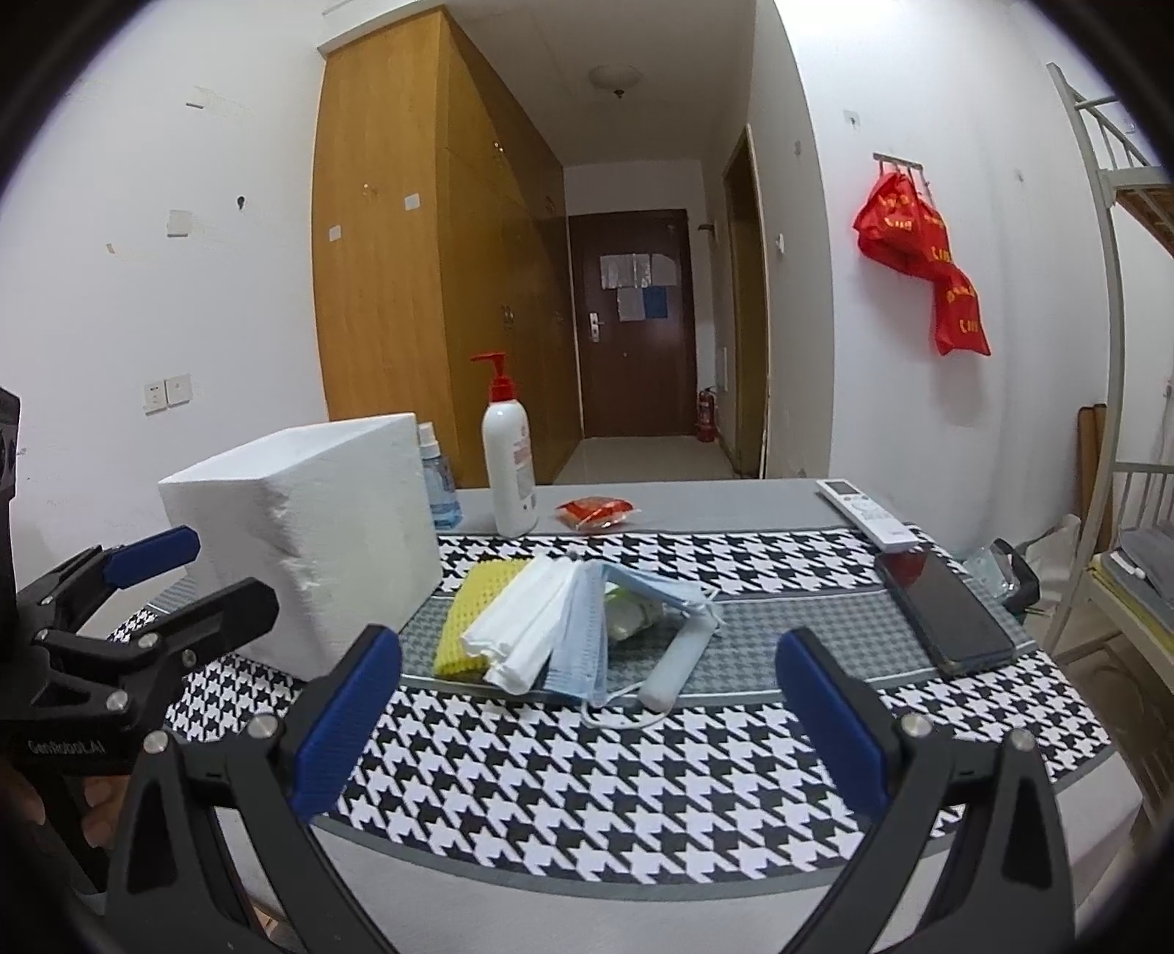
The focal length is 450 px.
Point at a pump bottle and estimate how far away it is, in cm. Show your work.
Location: (507, 461)
Edge pixels: (496, 352), (517, 536)
Apparent size = √((517 − 496)² + (536 − 352)²) = 185 px
True size ≈ 19.9 cm
Depth = focal length × true size ÷ apparent size = 450 × 19.9 ÷ 185 = 48.4 cm
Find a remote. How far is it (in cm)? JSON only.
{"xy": [869, 509], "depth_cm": 43.3}
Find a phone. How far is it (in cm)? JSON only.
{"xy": [942, 613], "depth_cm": 26.2}
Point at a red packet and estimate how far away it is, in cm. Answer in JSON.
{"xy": [599, 509], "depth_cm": 48.3}
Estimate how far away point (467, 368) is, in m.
1.624
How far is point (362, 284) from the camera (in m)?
1.388
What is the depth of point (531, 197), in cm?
235.3
